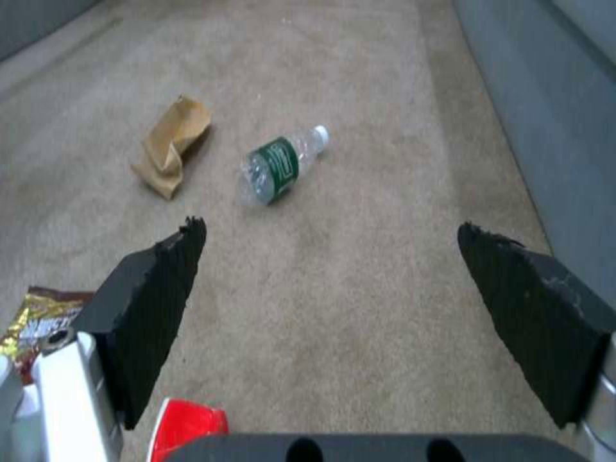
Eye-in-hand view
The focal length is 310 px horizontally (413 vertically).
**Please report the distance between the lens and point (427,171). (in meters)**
The camera is 0.538 meters from point (427,171).

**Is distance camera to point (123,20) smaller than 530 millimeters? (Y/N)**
N

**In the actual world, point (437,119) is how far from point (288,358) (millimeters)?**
About 494 millimeters.

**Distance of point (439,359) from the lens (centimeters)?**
Its depth is about 34.5 centimeters.

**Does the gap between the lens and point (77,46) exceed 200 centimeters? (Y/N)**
N

